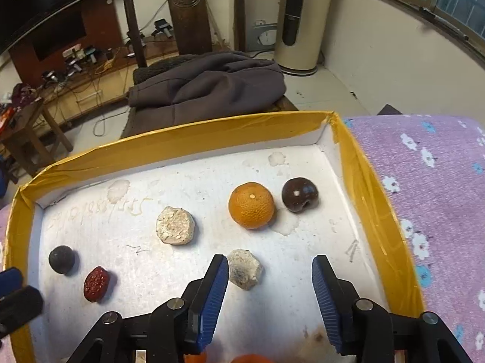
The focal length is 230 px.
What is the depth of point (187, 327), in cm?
6.9
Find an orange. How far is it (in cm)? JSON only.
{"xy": [252, 202], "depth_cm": 15.1}
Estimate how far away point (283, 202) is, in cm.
17.3
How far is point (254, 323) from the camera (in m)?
0.140
